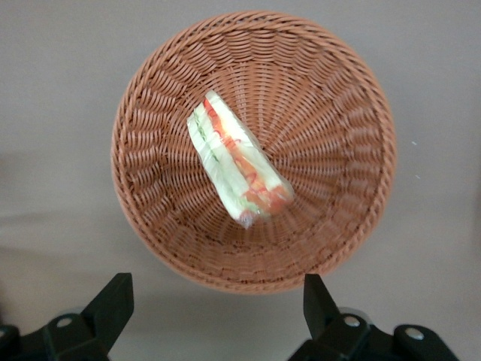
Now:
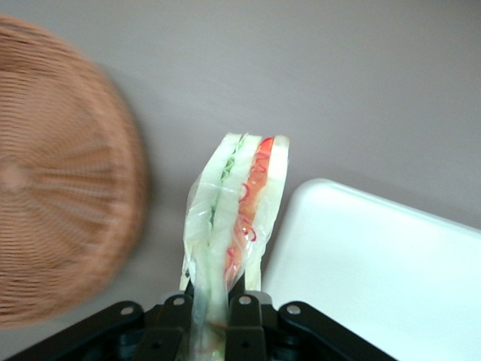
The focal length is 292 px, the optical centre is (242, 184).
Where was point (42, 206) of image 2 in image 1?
[284, 176]
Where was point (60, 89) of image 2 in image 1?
[267, 66]
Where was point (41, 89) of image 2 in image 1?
[251, 73]
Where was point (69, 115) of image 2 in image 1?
[282, 86]
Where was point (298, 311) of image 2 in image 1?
on the gripper
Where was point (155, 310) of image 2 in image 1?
on the gripper
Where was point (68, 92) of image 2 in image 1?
[275, 66]
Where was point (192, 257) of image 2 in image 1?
moved
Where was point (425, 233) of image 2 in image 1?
out of view
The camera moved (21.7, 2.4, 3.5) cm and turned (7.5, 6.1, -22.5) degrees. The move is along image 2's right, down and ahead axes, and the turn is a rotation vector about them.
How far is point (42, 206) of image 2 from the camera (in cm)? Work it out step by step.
In image 1: (284, 176)
Lens distortion: small
Corrected for the turn = (284, 176) rotated by (-7.5, -6.1, 22.5) degrees = (246, 224)
Shift in x = 246 - 42 = 204 px
Pixels from centre = 246 - 242 = 4 px
Depth = (focal length × move right - pixels from centre × move ahead) / shift = (292 × 21.7 - 4 × 3.5) / 204 = (6336.4 - 14) / 204 = 6322.4 / 204 = 31.0 cm
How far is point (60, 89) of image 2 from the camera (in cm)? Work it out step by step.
In image 1: (267, 66)
Lens distortion: small
Corrected for the turn = (267, 66) rotated by (-7.5, -6.1, 22.5) degrees = (270, 120)
Shift in x = 270 - 60 = 210 px
Pixels from centre = 270 - 242 = 28 px
Depth = (focal length × move right - pixels from centre × move ahead) / shift = (292 × 21.7 - 28 × 3.5) / 210 = (6336.4 - 98) / 210 = 6238.4 / 210 = 29.7 cm
